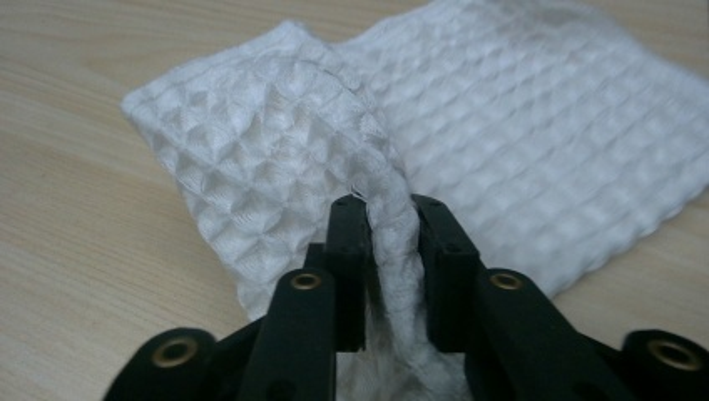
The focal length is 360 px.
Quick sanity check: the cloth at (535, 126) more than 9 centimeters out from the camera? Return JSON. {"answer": true}
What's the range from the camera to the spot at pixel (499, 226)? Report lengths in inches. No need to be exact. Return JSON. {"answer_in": 5}
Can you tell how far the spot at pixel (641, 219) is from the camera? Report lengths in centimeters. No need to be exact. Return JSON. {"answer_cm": 13}
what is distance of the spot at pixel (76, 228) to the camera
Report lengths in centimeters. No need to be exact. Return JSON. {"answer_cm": 15}
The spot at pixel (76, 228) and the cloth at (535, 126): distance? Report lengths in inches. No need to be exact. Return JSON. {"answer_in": 8}
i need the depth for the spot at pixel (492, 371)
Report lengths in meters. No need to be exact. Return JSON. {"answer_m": 0.06}
